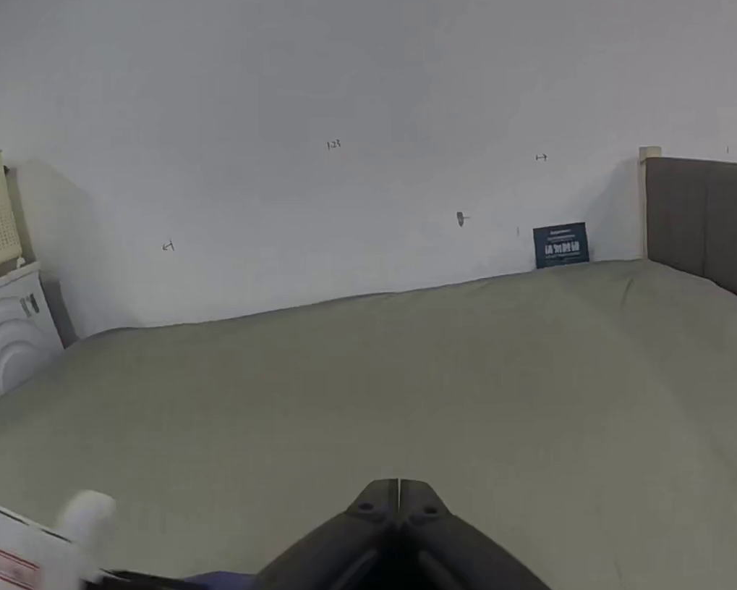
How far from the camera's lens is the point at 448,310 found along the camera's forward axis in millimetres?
986

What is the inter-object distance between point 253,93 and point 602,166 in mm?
1081

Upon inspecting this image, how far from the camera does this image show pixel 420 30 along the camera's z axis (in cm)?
102.6

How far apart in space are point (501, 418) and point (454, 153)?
0.828 m

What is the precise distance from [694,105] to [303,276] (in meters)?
1.413

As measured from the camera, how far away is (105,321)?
1424 mm

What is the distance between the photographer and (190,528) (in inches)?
17.39

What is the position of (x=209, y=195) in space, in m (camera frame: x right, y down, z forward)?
(-0.511, -0.315, 1.235)

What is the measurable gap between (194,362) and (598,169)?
4.159 ft

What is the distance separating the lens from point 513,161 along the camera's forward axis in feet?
3.652

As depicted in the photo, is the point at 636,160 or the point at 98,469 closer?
the point at 98,469

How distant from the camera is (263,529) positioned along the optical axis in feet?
1.413

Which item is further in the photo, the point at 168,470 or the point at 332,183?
the point at 332,183

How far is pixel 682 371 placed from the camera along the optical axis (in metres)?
0.500

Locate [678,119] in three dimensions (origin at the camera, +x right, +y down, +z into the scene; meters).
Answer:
(0.978, -0.577, 0.986)

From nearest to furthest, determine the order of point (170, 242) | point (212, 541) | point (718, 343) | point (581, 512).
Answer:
point (581, 512)
point (212, 541)
point (718, 343)
point (170, 242)

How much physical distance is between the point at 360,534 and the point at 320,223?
3.895ft

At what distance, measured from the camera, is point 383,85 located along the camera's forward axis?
1.088 meters

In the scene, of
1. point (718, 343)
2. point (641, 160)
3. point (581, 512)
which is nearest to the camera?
point (581, 512)

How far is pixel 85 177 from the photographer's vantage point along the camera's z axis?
4.127 ft

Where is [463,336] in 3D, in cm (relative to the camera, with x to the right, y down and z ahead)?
(19.4, 8.6, 82.5)

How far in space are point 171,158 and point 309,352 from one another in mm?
826
